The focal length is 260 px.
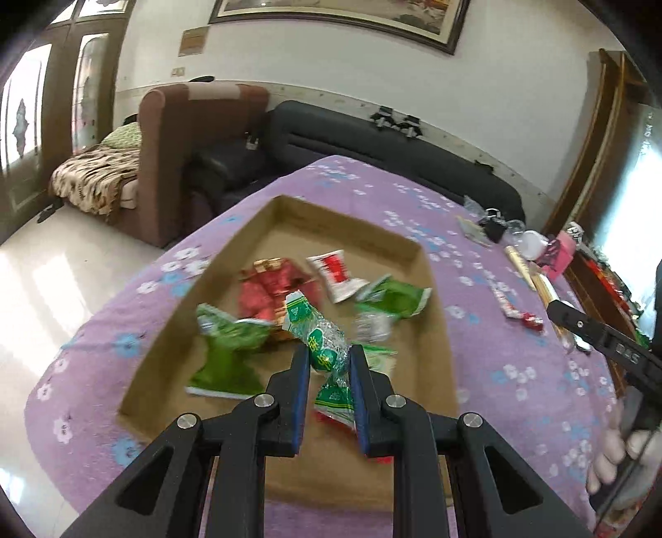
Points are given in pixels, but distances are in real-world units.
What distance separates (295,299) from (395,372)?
0.410 feet

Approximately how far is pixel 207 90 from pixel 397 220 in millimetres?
1213

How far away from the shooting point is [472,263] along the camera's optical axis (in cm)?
41.3

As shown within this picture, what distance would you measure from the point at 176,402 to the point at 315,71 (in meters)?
1.929

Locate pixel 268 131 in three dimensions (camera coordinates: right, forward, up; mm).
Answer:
(-371, 1370, 976)

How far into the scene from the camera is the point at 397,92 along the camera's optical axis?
4.162 feet

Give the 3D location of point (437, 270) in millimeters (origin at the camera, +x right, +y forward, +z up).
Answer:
(164, 354, 22)

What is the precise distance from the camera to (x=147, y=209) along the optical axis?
3.461 feet

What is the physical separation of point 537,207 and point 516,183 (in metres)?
0.285

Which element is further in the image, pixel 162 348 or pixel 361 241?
pixel 361 241

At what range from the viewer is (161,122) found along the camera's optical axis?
757mm

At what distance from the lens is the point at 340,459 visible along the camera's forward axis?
13.8 centimetres

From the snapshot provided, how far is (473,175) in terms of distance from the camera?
130.5cm

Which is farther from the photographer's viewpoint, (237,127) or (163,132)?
(237,127)

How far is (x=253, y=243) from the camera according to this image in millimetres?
266

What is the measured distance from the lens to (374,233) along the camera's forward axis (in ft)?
1.043

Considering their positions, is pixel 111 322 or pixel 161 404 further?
pixel 111 322

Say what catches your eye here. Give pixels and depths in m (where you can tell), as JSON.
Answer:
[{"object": "shallow cardboard box", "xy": [434, 297], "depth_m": 0.243}, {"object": "green-and-clear snack wrapper", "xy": [320, 335]}]
